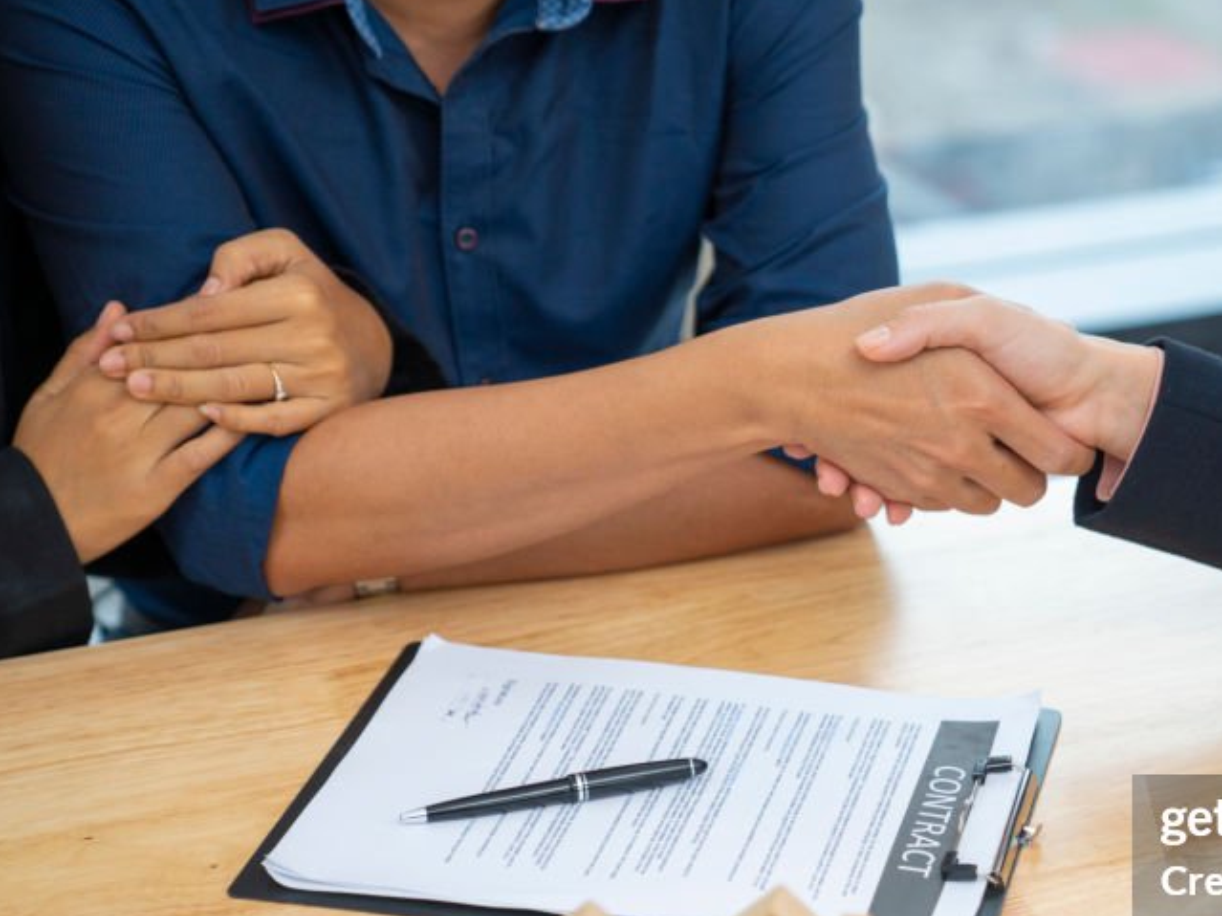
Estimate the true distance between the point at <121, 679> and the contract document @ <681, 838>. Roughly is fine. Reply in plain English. Going straight from the point at <121, 679> to the contract document @ <681, 838> covers 0.3 metres.
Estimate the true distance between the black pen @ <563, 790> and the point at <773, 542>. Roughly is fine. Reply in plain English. Going straight from the black pen @ <563, 790> to the point at <773, 542> covers 0.3 metres.
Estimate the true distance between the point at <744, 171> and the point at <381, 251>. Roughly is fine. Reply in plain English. Going straight from the point at <744, 171> to the point at <381, 251> covers 0.2 metres.
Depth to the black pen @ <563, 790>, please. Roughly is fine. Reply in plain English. The depth of the black pen @ <563, 790> is 1.2 metres.
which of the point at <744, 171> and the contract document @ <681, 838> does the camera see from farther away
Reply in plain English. Of the point at <744, 171> and the contract document @ <681, 838>, the one sitting further away is the point at <744, 171>.
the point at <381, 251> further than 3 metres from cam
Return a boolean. false
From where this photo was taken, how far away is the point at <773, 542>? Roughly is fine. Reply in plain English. The depth at the point at <773, 542> is 1.5 metres.
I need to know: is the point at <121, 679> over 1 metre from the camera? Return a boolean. true
